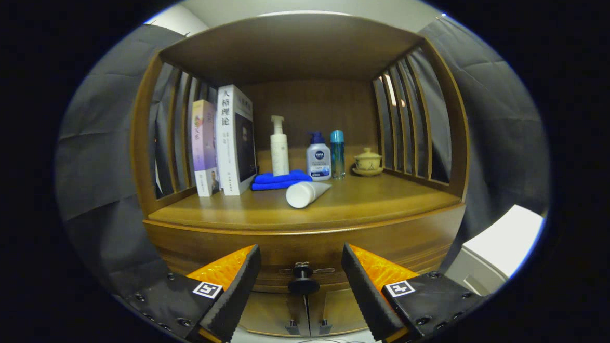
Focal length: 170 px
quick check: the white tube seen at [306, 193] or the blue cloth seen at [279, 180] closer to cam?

the white tube

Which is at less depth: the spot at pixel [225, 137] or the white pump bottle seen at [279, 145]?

the spot at pixel [225, 137]

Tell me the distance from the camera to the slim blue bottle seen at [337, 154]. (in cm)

about 42.9 cm

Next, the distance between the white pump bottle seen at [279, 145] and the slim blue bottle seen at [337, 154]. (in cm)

about 15.0 cm

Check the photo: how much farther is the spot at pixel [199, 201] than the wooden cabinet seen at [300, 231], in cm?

about 10.0 cm

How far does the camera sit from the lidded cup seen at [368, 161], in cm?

about 42.5 cm

